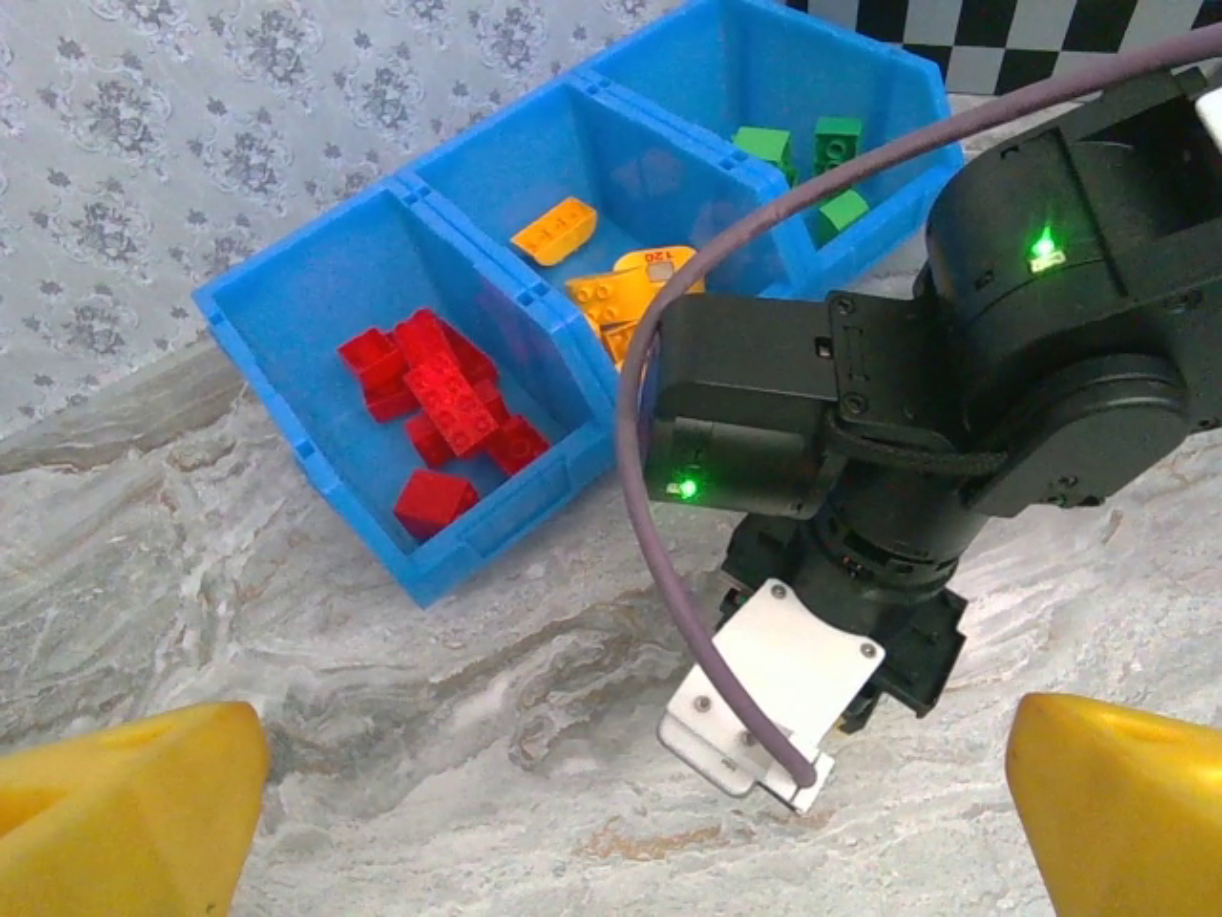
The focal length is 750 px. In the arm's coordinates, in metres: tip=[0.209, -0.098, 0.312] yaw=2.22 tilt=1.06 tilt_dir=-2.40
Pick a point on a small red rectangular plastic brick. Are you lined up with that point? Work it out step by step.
Small red rectangular plastic brick: pixel (434, 497)
Where the gripper would land if lowered vertically: (736, 911)
Error right in the image ≈ -0.160 m
Error up in the image ≈ 0.212 m
Image right, in the arm's axes = (cos(yaw), sin(yaw)) = (cos(2.22), sin(2.22)) = (-0.605, 0.797)
Image up, in the arm's axes = (-sin(yaw), cos(yaw)) = (-0.797, -0.605)
Move = error right · image right + error up · image up = -0.160 · (-0.605, 0.797) + 0.212 · (-0.797, -0.605) = (-0.072, -0.256) m
Target = tip + move = (0.209, -0.098) + (-0.072, -0.256) = (0.137, -0.354) m
Length of the move = √((-0.072)² + (-0.256)²) = 0.266 m
Lined up (within 0.02 m)? 0.266 ≥ 0.02, so no
